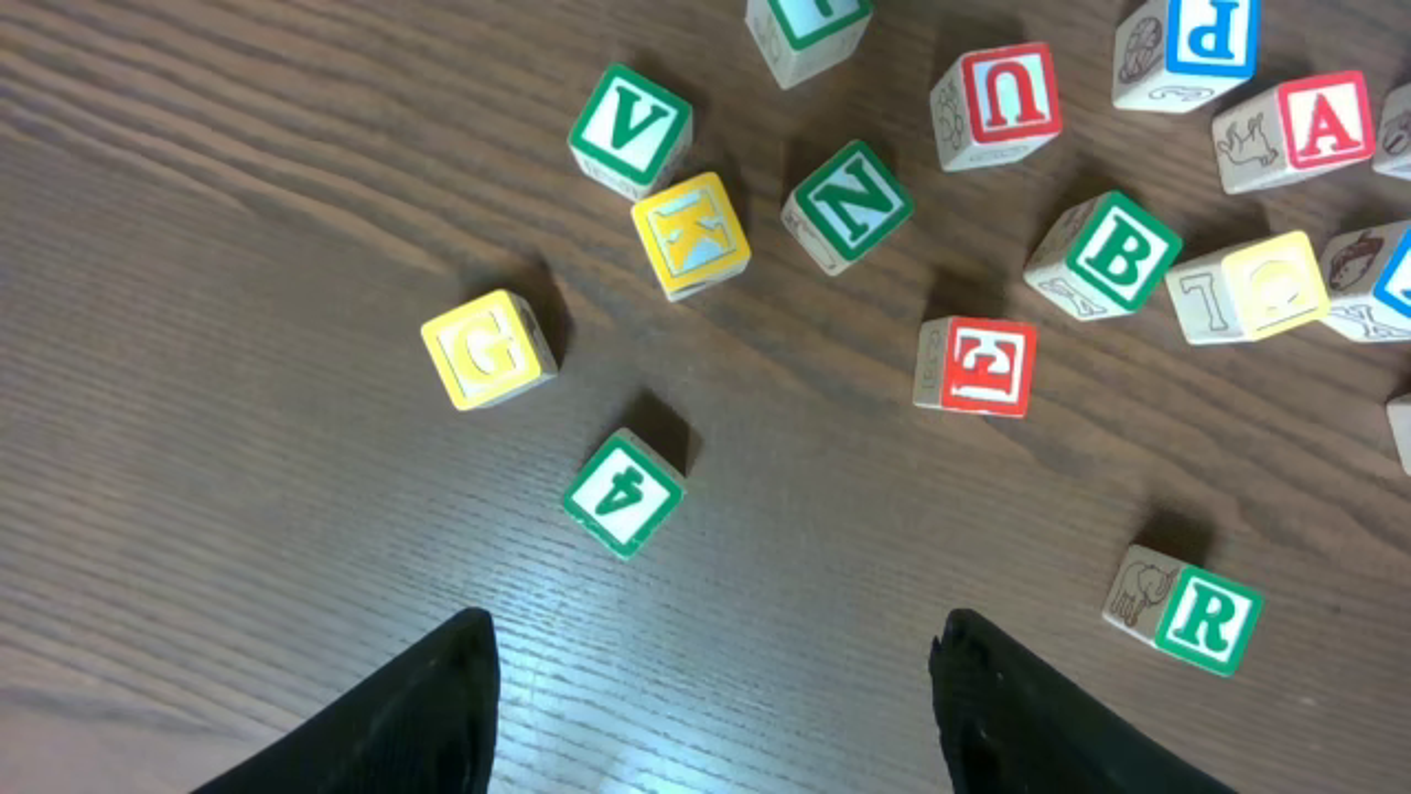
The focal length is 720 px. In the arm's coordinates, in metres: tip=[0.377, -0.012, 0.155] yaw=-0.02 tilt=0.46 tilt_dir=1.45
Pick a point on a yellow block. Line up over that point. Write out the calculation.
Yellow block: pixel (1271, 267)
Going straight down, the gripper lands at: (686, 505)
Error right in the picture ~ 0.190 m
Error up in the picture ~ 0.080 m
Picture right, in the arm's axes = (cos(yaw), sin(yaw)) = (cos(-0.02), sin(-0.02)) = (1.000, -0.020)
Picture up, in the arm's axes = (-sin(yaw), cos(yaw)) = (0.020, 1.000)
Move = error right * picture right + error up * picture up = 0.190 * (1.000, -0.020) + 0.080 * (0.020, 1.000) = (0.192, 0.076) m
New position = tip + move = (0.377, -0.012) + (0.192, 0.076) = (0.569, 0.064) m
Distance to move = sqrt(0.192**2 + 0.076**2) = 0.206 m
Lined up to begin with (within 0.02 m)? 0.206 >= 0.02, so no
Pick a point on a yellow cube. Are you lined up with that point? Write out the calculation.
Yellow cube: pixel (688, 223)
Going straight down, the gripper lands at: (686, 505)
Error right in the picture ~ -0.001 m
Error up in the picture ~ 0.089 m
Picture right, in the arm's axes = (cos(yaw), sin(yaw)) = (cos(-0.02), sin(-0.02)) = (1.000, -0.020)
Picture up, in the arm's axes = (-sin(yaw), cos(yaw)) = (0.020, 1.000)
Move = error right * picture right + error up * picture up = -0.001 * (1.000, -0.020) + 0.089 * (0.020, 1.000) = (0.001, 0.089) m
New position = tip + move = (0.377, -0.012) + (0.001, 0.089) = (0.378, 0.077) m
Distance to move = sqrt(0.001**2 + 0.089**2) = 0.089 m
Lined up (within 0.02 m)? 0.089 >= 0.02, so no
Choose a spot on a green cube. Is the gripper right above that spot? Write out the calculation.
Green cube: pixel (625, 495)
Going straight down, the gripper lands at: (686, 505)
Error right in the picture ~ -0.020 m
Error up in the picture ~ 0.004 m
Picture right, in the arm's axes = (cos(yaw), sin(yaw)) = (cos(-0.02), sin(-0.02)) = (1.000, -0.020)
Picture up, in the arm's axes = (-sin(yaw), cos(yaw)) = (0.020, 1.000)
Move = error right * picture right + error up * picture up = -0.020 * (1.000, -0.020) + 0.004 * (0.020, 1.000) = (-0.020, 0.004) m
New position = tip + move = (0.377, -0.012) + (-0.020, 0.004) = (0.357, -0.008) m
Distance to move = sqrt((-0.020)**2 + 0.004**2) = 0.02040 m
Lined up (within 0.02 m)? 0.02040 >= 0.02, so no
